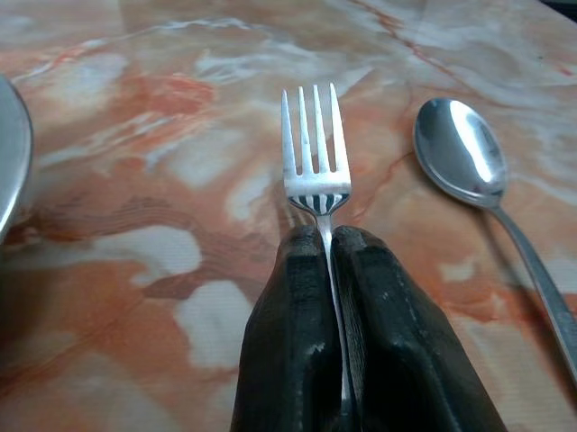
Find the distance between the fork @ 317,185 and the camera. approximately 13.2cm
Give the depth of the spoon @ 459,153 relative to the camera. approximately 15.2cm
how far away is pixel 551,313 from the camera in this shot approximately 11.4cm
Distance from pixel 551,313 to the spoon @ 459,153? approximately 7.0cm
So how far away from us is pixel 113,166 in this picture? approximately 15.2cm
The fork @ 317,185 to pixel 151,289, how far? approximately 6.6cm
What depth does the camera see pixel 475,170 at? approximately 14.9cm
